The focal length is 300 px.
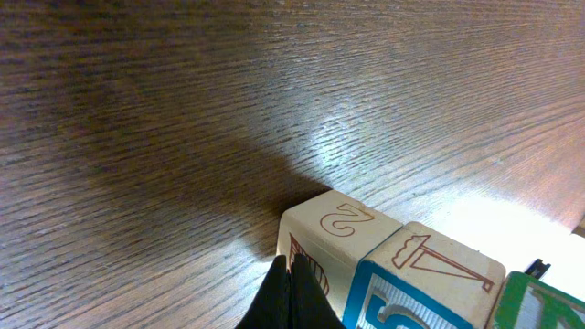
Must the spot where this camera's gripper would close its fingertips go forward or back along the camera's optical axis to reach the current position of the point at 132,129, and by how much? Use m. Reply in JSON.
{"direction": "back", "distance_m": 0.026}

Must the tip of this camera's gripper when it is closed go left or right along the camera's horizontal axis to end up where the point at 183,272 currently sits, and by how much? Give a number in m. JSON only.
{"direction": "left", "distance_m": 0.034}

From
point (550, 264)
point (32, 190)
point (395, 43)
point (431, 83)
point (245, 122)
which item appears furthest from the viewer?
point (550, 264)

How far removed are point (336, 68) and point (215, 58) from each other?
41 millimetres

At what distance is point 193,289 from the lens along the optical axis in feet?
0.325

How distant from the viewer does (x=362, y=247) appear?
90 mm

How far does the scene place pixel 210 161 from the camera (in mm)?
85

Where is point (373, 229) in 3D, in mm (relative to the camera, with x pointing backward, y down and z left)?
(-98, 21, -26)

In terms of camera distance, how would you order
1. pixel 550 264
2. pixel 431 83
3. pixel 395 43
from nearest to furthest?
1. pixel 395 43
2. pixel 431 83
3. pixel 550 264

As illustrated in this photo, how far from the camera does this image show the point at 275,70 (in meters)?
0.085

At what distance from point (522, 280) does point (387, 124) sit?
70 mm

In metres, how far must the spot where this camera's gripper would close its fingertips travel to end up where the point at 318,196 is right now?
0.030

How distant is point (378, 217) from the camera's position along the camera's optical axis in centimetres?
10.4

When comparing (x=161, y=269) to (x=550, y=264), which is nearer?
(x=161, y=269)

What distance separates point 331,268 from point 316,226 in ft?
0.046

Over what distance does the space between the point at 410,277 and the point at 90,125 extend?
87 mm

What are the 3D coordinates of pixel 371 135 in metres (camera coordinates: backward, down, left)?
(-0.122, -0.012, -0.032)

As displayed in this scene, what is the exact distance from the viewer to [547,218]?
0.438 meters

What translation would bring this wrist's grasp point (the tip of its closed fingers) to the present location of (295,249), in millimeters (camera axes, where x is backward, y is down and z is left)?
(-6, -5, -2)

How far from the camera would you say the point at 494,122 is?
7.39 inches

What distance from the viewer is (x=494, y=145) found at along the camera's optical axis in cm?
20.3

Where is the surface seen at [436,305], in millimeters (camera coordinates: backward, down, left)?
(-73, 35, -35)

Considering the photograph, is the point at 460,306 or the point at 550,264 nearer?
the point at 460,306

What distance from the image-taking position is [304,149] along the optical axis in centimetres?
10.4

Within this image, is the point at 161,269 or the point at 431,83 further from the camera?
the point at 431,83

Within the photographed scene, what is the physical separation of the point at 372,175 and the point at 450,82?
2.33 inches

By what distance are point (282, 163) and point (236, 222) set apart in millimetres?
25
